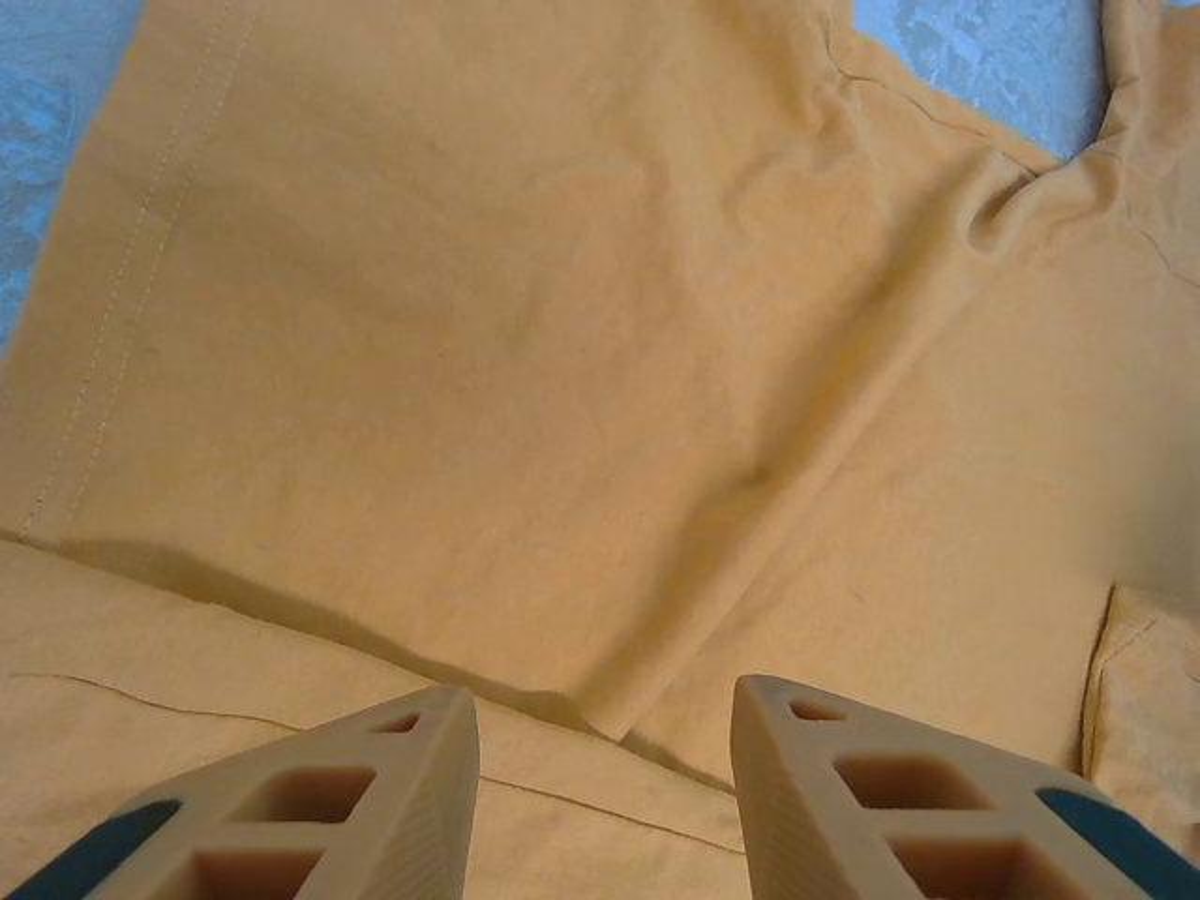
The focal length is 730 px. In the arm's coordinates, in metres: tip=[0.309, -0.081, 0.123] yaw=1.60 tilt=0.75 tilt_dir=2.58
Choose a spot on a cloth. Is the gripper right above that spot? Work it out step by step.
Cloth: at (585, 364)
Going straight down, the gripper lands at: (408, 632)
Gap right in the picture ≈ 0.048 m
Gap up in the picture ≈ 0.075 m
Picture right, in the arm's axes = (cos(yaw), sin(yaw)) = (cos(1.60), sin(1.60)) = (-0.029, 1.000)
Picture up, in the arm's axes = (-sin(yaw), cos(yaw)) = (-1.000, -0.029)
Move = gap right × picture right + gap up × picture up = 0.048 × (-0.029, 1.000) + 0.075 × (-1.000, -0.029) = (-0.076, 0.046) m
Goal = tip + move = (0.309, -0.081) + (-0.076, 0.046) = (0.233, -0.035) m
Distance to move = √((-0.076)² + 0.046²) = 0.089 m
Lined up (within 0.02 m)? 0.089 ≥ 0.02, so no
